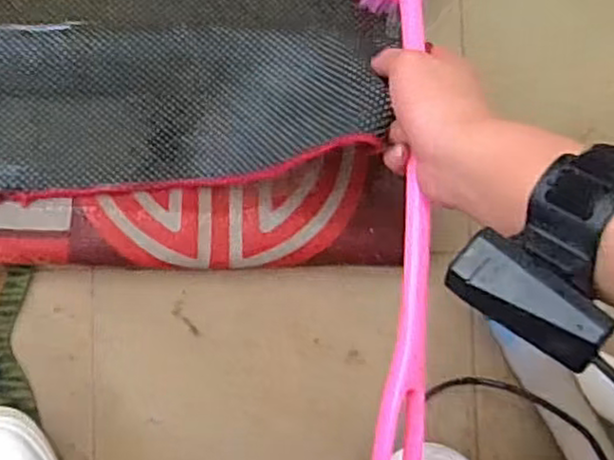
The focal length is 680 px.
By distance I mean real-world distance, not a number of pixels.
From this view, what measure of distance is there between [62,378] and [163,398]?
7.8 centimetres

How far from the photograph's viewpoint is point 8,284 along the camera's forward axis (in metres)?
0.501

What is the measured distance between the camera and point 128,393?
540mm

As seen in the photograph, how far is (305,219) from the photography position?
53.4cm

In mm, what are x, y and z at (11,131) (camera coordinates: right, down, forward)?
(-220, -72, 483)

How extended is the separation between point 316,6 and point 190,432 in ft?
1.128

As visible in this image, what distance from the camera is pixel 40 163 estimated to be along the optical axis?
48.9 centimetres

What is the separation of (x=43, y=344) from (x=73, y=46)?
0.226 metres

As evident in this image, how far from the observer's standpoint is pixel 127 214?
50.6cm

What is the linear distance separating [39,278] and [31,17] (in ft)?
0.646

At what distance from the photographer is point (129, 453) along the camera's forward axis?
54.8cm

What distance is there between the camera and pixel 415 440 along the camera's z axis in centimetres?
43.4

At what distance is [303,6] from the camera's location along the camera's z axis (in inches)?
20.33

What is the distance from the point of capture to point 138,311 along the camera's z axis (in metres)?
0.535

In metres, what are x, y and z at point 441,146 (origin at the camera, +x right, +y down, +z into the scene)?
(0.073, -0.048, 0.388)

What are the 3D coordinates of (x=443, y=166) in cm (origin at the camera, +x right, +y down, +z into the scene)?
(7.4, -3.7, 38.9)
